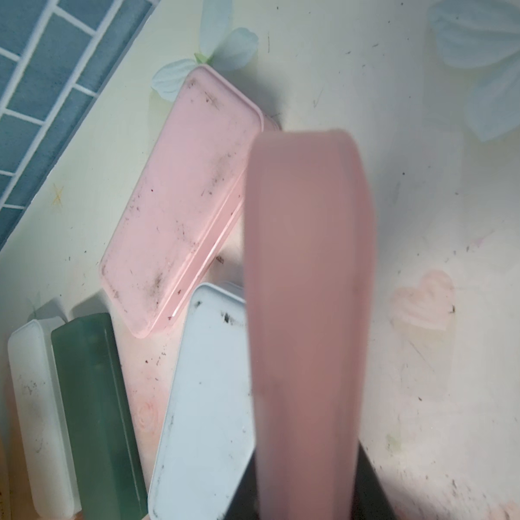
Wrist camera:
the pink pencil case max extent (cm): 20.0
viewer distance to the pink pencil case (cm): 22.2
